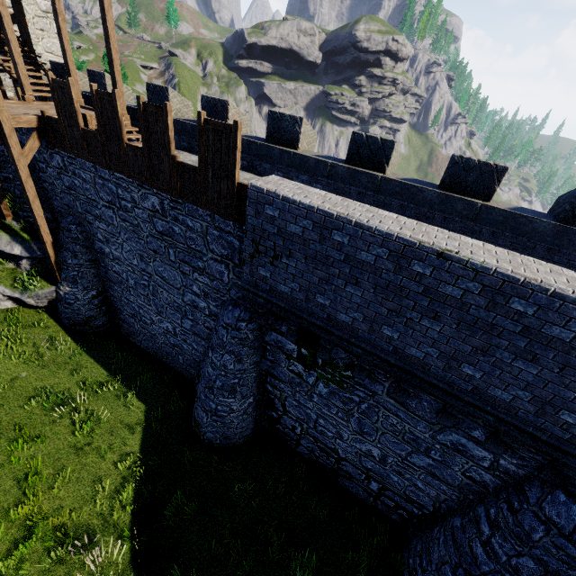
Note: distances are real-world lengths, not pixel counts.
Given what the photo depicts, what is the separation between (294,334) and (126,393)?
300 inches

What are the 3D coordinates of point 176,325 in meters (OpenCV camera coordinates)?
(-4.25, 1.43, 11.00)

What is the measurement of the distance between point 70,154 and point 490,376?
13.2 m

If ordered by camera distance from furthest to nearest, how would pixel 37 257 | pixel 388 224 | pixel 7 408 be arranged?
pixel 37 257 > pixel 7 408 > pixel 388 224

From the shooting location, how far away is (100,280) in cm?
1249

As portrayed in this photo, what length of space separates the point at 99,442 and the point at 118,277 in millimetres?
6014

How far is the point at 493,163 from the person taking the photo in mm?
7180

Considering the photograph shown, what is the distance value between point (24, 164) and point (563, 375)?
49.1ft

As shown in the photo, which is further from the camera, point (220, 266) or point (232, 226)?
point (220, 266)

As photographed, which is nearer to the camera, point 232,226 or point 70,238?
point 232,226

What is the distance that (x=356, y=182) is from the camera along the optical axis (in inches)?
345

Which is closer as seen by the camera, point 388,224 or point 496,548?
point 388,224

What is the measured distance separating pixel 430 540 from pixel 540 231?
8.38 meters

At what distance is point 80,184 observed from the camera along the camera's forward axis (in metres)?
10.2

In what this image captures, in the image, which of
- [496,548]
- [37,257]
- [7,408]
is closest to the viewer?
[496,548]

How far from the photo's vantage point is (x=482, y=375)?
511 cm

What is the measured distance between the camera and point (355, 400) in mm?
7766

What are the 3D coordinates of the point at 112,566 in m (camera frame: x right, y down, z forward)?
(-4.27, 6.77, 7.00)

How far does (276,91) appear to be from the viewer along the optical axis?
252 ft

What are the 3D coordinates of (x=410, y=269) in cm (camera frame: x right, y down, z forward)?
(212, -32, 498)

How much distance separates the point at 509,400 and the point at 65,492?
11.0 meters

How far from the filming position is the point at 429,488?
25.3 feet

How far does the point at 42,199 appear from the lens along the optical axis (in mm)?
11938
